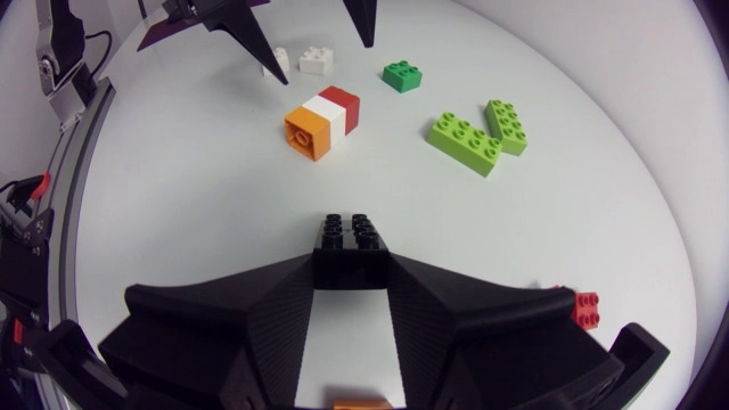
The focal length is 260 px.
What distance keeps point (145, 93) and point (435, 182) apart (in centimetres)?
39.9

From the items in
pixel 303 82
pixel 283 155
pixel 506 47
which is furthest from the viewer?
pixel 506 47

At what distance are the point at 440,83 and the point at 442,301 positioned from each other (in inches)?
11.68

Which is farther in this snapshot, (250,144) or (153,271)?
(250,144)

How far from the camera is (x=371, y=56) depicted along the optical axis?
31.0cm

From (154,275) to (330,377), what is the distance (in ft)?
0.47

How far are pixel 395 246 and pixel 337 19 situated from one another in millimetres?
412

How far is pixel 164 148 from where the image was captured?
0.21 meters

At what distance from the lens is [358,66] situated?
293 millimetres

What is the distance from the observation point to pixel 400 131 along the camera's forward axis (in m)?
0.23

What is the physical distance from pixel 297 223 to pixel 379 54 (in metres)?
0.26

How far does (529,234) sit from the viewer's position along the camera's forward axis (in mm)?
179

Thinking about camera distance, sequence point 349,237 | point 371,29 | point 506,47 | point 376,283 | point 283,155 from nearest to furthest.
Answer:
1. point 376,283
2. point 349,237
3. point 371,29
4. point 283,155
5. point 506,47

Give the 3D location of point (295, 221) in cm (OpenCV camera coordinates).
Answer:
(-4.1, 2.1, 17.6)

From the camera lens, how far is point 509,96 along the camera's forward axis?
292 millimetres

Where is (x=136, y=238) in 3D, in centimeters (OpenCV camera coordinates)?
(-18.1, 3.9, 15.5)

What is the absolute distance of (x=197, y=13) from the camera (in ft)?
0.36

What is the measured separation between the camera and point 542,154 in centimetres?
23.4

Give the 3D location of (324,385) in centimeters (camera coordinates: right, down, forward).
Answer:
(-1.8, 11.2, 11.8)

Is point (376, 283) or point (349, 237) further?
point (349, 237)

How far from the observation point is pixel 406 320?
0.07 meters

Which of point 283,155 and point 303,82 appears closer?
point 283,155

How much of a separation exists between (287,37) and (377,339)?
1.326 ft
